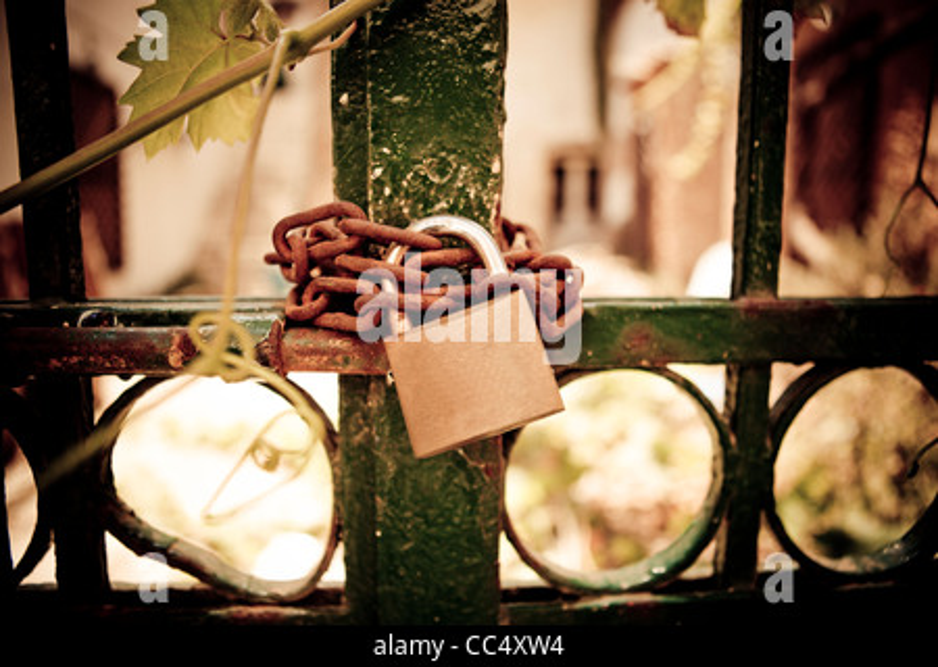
the circular metal ring located at <186, 549> width across = 80 millimeters.
viewer distance to the padlock shackle located at <447, 230> = 200 millimeters.
est. length of the padlock shackle located at <447, 230> = 36 millimeters.
longest extent of the padlock located at <470, 359> = 62 millimeters.
closest between the circular metal ring located at <186, 549> and the padlock located at <470, 359> = The padlock.
the padlock located at <470, 359> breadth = 44 millimeters.
